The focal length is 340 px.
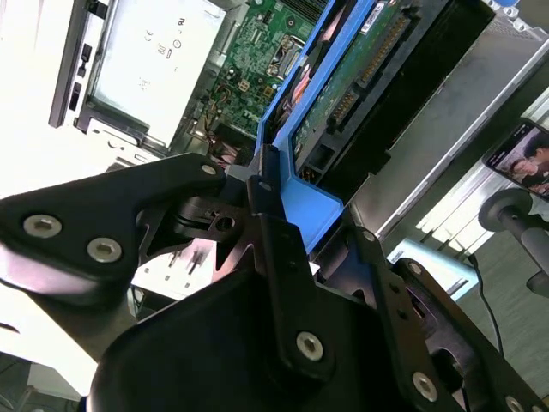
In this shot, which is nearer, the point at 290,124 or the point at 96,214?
the point at 96,214

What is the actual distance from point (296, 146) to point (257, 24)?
30.2 centimetres

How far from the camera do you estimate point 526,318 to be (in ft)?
6.243

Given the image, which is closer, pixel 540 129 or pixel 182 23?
pixel 182 23

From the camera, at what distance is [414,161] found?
375 millimetres

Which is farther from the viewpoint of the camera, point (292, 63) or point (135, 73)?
point (292, 63)

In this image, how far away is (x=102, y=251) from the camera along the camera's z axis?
6.8cm

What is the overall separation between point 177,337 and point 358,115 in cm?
9.7

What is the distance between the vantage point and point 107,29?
268 millimetres

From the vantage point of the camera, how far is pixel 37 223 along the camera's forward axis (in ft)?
0.216

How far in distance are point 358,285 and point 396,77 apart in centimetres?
7.1

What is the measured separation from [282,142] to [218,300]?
0.349ft

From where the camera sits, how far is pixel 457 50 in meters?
0.107

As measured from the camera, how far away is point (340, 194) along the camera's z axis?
13.8cm

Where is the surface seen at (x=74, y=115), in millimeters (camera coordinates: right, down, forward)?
(-176, -78, 296)

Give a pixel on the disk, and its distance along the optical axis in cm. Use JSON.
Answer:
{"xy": [377, 77], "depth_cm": 11.7}

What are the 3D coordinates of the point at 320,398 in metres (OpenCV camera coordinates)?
(0.009, 0.037, 0.064)

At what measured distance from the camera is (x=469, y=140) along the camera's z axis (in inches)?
12.04
